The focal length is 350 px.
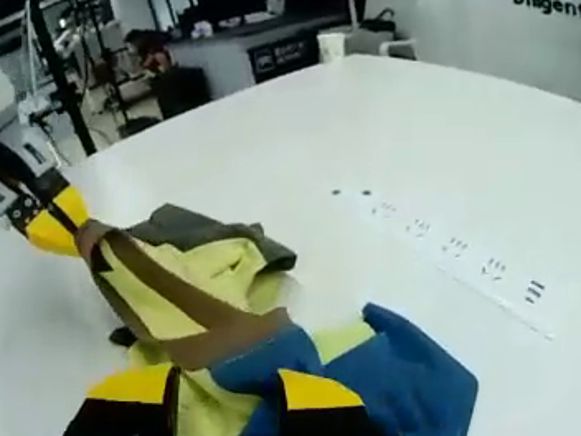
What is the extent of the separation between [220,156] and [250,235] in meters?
0.27

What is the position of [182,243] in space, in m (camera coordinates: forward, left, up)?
(0.260, 0.083, -0.020)

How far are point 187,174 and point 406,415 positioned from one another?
1.332ft

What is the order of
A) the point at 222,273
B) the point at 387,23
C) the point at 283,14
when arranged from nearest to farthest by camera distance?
the point at 222,273 < the point at 387,23 < the point at 283,14

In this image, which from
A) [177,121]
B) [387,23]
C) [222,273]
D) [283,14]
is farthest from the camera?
[283,14]

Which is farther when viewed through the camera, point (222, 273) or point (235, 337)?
point (222, 273)

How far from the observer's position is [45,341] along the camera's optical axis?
0.24m

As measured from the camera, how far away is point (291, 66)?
7.296 feet

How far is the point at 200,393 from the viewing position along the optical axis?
0.576 feet

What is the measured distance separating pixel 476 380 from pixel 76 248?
0.28 metres

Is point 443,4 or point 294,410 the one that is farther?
point 443,4

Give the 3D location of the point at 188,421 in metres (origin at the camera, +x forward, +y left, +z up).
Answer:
(0.166, 0.051, -0.115)

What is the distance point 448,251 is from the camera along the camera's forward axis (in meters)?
0.28

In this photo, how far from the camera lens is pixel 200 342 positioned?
0.548 ft

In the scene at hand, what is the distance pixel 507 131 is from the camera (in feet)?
1.48

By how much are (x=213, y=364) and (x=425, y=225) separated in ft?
0.78

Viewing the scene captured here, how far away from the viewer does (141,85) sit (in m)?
3.87

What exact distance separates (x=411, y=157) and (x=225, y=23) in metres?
2.67

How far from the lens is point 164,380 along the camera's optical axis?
90 millimetres

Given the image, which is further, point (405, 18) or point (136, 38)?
point (136, 38)

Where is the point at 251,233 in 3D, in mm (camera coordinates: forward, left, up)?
(260, 29, -12)

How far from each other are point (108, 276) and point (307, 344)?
12.9 cm

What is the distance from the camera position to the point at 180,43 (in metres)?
2.45
